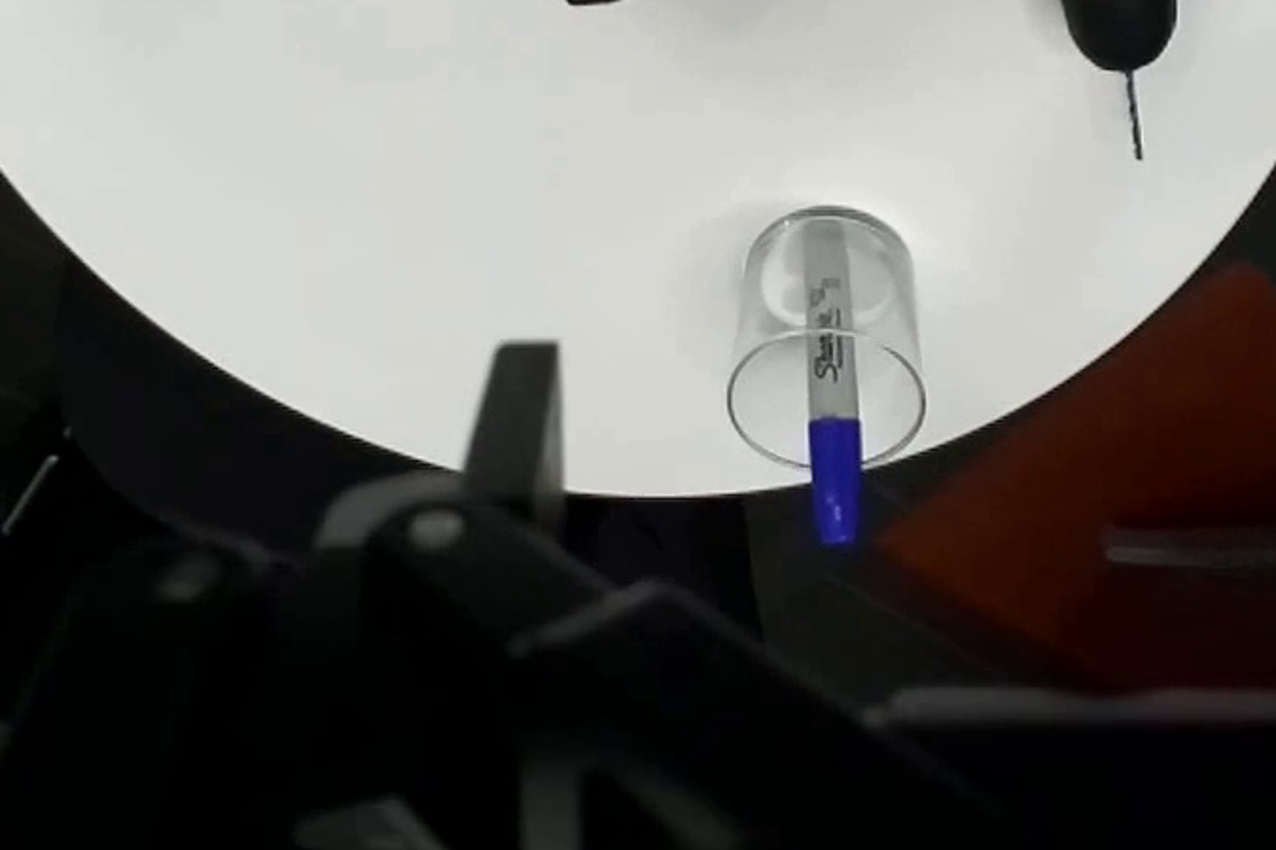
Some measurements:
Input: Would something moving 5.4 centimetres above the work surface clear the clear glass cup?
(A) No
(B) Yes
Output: (A) No
